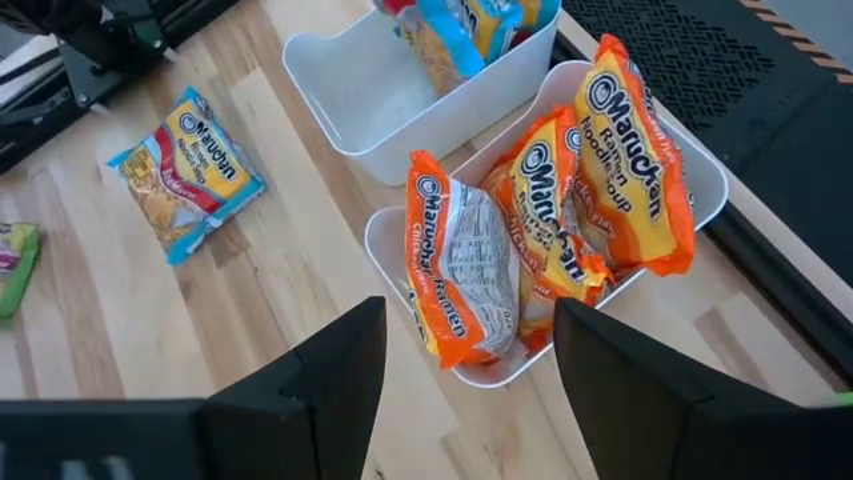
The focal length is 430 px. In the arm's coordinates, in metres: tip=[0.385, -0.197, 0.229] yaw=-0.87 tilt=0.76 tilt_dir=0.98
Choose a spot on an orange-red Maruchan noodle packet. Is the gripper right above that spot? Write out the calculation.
Orange-red Maruchan noodle packet: pixel (632, 202)
Spot straight below the gripper: (520, 369)
Gap right in the picture: about 0.073 m
Gap up in the picture: about 0.090 m
Picture right, in the arm's axes = (cos(yaw), sin(yaw)) = (cos(-0.87), sin(-0.87)) = (0.645, -0.764)
Picture up, in the arm's axes = (-sin(yaw), cos(yaw)) = (0.764, 0.645)
Move = gap right * picture right + gap up * picture up = 0.073 * (0.645, -0.764) + 0.090 * (0.764, 0.645) = (0.116, 0.002) m
Target = tip + move = (0.385, -0.197) + (0.116, 0.002) = (0.501, -0.195) m
Distance to move = sqrt(0.116^2 + 0.002^2) = 0.116 m
Lined up (within 0.02 m)? 0.116 >= 0.02, so no
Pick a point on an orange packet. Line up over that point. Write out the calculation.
Orange packet: pixel (528, 180)
Spot straight below the gripper: (520, 369)
Gap right in the picture: about 0.015 m
Gap up in the picture: about 0.105 m
Picture right, in the arm's axes = (cos(yaw), sin(yaw)) = (cos(-0.87), sin(-0.87)) = (0.645, -0.764)
Picture up, in the arm's axes = (-sin(yaw), cos(yaw)) = (0.764, 0.645)
Move = gap right * picture right + gap up * picture up = 0.015 * (0.645, -0.764) + 0.105 * (0.764, 0.645) = (0.090, 0.056) m
Target = tip + move = (0.385, -0.197) + (0.090, 0.056) = (0.475, -0.141) m
Distance to move = sqrt(0.090^2 + 0.056^2) = 0.106 m
Lined up to begin with (within 0.02 m)? 0.106 >= 0.02, so no
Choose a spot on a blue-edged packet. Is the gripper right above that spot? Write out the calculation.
Blue-edged packet: pixel (193, 182)
Spot straight below the gripper: (520, 369)
Gap right in the picture: about -0.290 m
Gap up in the picture: about 0.174 m
Picture right, in the arm's axes = (cos(yaw), sin(yaw)) = (cos(-0.87), sin(-0.87)) = (0.645, -0.764)
Picture up, in the arm's axes = (-sin(yaw), cos(yaw)) = (0.764, 0.645)
Move = gap right * picture right + gap up * picture up = -0.290 * (0.645, -0.764) + 0.174 * (0.764, 0.645) = (-0.054, 0.334) m
Target = tip + move = (0.385, -0.197) + (-0.054, 0.334) = (0.331, 0.137) m
Distance to move = sqrt((-0.054)^2 + 0.334^2) = 0.338 m
Lined up (within 0.02 m)? 0.338 >= 0.02, so no
